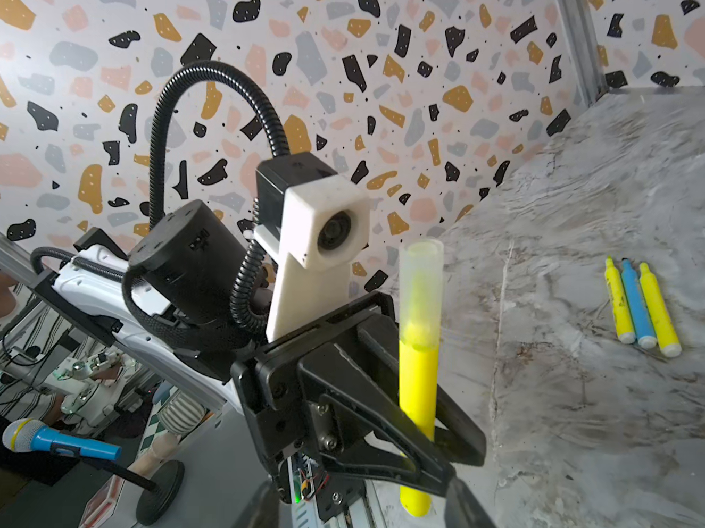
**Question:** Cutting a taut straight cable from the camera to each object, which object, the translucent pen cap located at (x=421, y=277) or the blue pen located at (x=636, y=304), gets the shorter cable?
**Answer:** the translucent pen cap

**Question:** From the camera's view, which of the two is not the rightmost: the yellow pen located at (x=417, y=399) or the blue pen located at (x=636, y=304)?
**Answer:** the yellow pen

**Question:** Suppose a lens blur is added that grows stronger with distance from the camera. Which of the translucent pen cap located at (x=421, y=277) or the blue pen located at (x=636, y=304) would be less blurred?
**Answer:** the translucent pen cap

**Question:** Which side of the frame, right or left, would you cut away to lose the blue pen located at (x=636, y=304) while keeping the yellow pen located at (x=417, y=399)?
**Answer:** right

